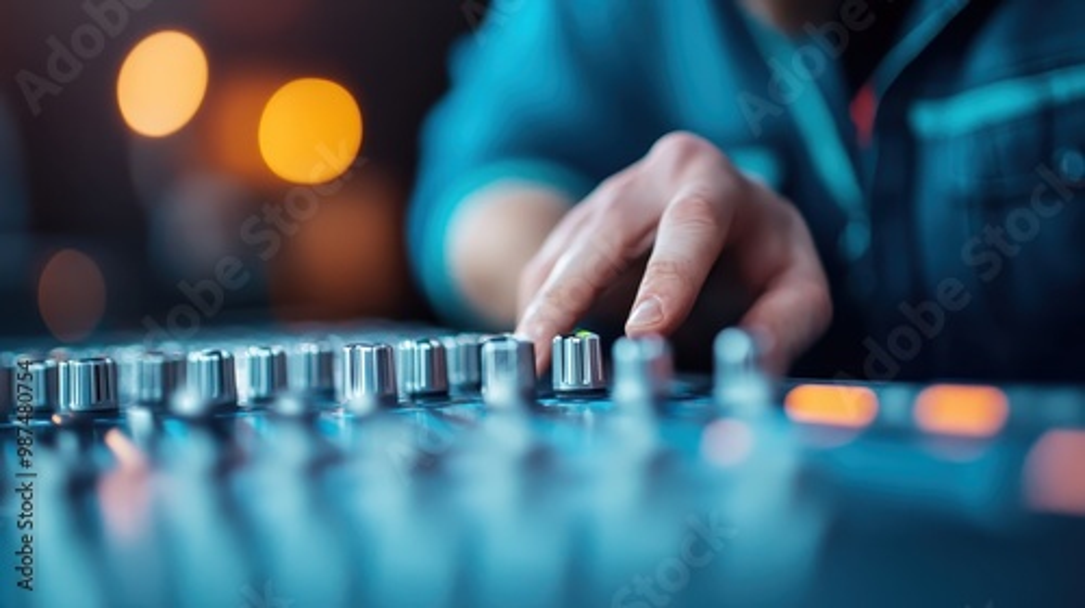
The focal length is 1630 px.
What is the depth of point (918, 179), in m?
0.504
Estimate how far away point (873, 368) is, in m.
0.511
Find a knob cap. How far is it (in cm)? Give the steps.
Location: (741, 370)
Edges: (730, 328), (749, 407)
Size in the image = √((749 − 730)² + (407 − 328)²) = 81 px
Real size ≈ 1.7 cm
Depth = focal length × real size / size in the image = 1630 × 1.7 / 81 = 34.2 cm
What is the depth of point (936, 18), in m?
0.498
